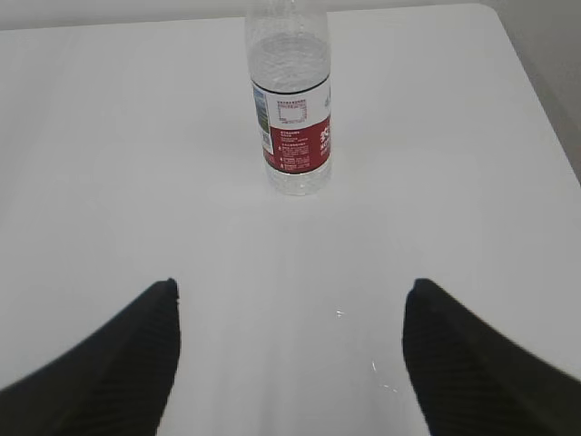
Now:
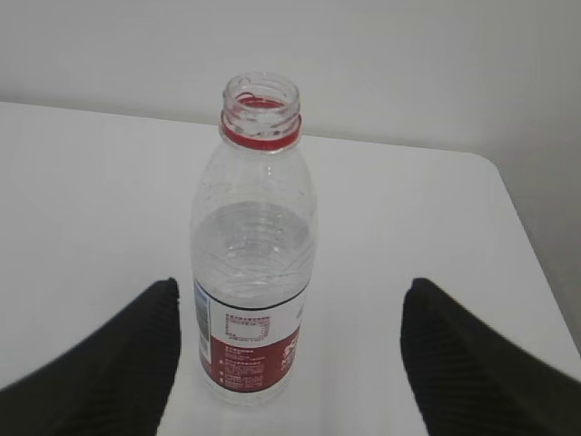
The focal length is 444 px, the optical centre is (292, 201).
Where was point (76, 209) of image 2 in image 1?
[154, 90]
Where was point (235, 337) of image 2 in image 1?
[286, 121]
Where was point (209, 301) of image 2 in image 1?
[265, 94]
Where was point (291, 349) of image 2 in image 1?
[326, 137]
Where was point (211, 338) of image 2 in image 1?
[270, 129]
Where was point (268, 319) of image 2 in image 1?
[305, 101]
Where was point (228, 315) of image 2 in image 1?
[279, 102]
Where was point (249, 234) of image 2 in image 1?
[284, 37]
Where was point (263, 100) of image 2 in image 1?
out of view
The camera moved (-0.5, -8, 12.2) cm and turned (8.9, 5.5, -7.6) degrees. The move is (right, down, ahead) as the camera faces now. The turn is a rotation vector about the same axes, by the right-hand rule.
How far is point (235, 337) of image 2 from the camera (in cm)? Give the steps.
Same point in image 1: (286, 121)
Lens distortion: small
Without the rotation = (286, 121) rotated by (-8.9, -5.5, 7.6) degrees = (250, 188)
Parallax in y = 188 − 337 = -149 px
Pixels from centre = 188 − 201 = -13 px
Depth = (focal length × move down − pixels from centre × move ahead) / parallax = (444 × (-8) − (-13) × 12.2) / (-149) = (-3552 − (-158.6)) / (-149) = -3393.4 / (-149) = 22.8 cm
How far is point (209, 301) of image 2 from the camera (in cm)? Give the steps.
Same point in image 1: (265, 94)
Lens distortion: small
Without the rotation = (265, 94) rotated by (-8.9, -5.5, 7.6) degrees = (233, 159)
Parallax in y = 159 − 301 = -142 px
Pixels from centre = 159 − 201 = -42 px
Depth = (focal length × move down − pixels from centre × move ahead) / parallax = (444 × (-8) − (-42) × 12.2) / (-142) = (-3552 − (-512.4)) / (-142) = -3039.6 / (-142) = 21.4 cm
